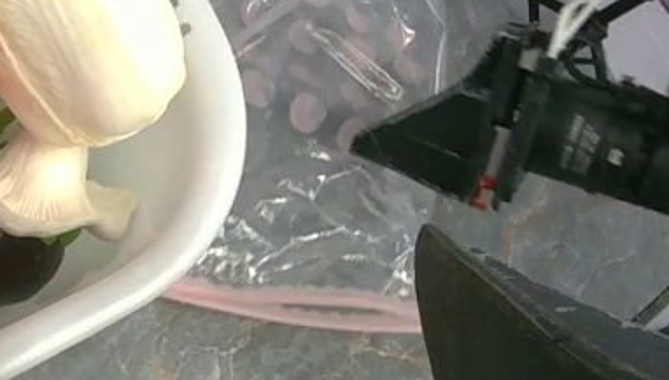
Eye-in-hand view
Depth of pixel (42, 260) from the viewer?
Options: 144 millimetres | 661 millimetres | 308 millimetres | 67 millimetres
308 millimetres
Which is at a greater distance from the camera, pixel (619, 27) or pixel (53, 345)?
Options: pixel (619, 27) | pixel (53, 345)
pixel (619, 27)
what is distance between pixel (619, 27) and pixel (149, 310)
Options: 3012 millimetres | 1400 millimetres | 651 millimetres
651 millimetres
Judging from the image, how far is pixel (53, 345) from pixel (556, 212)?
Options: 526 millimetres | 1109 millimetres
526 millimetres
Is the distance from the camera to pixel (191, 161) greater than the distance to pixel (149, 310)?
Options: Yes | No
No
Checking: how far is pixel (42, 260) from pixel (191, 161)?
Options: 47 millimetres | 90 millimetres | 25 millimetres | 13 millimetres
90 millimetres
